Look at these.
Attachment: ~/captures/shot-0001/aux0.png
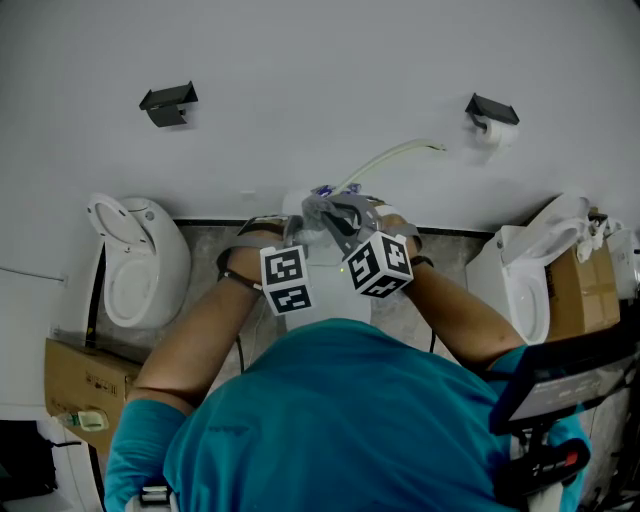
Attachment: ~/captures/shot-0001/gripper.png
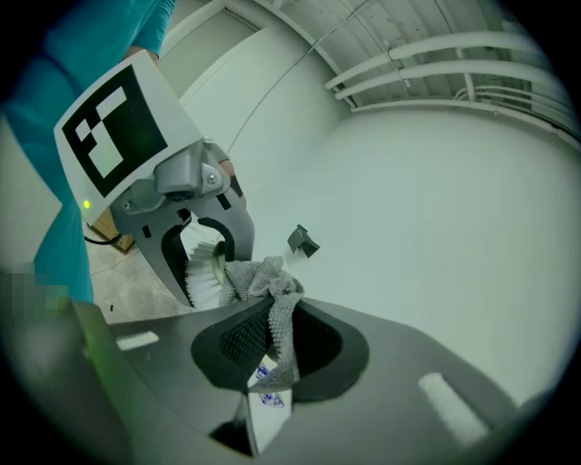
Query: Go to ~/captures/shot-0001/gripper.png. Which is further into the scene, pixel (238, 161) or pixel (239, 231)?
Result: pixel (238, 161)
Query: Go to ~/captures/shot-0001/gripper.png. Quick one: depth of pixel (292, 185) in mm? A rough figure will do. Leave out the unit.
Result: 1425
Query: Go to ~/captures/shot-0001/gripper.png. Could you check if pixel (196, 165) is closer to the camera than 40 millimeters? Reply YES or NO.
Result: NO
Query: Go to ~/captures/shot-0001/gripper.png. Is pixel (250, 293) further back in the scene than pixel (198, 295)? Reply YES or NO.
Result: NO
